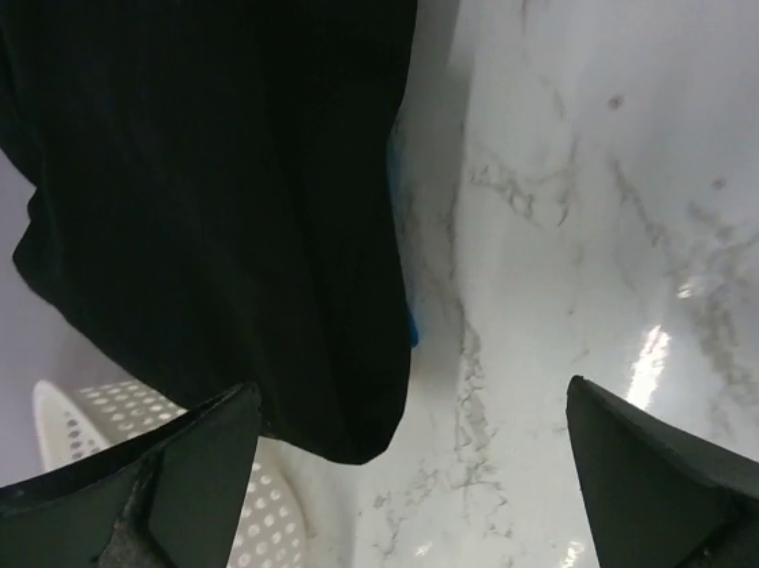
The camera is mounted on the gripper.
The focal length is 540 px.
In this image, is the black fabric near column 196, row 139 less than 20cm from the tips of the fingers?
yes

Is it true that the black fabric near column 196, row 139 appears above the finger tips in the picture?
yes

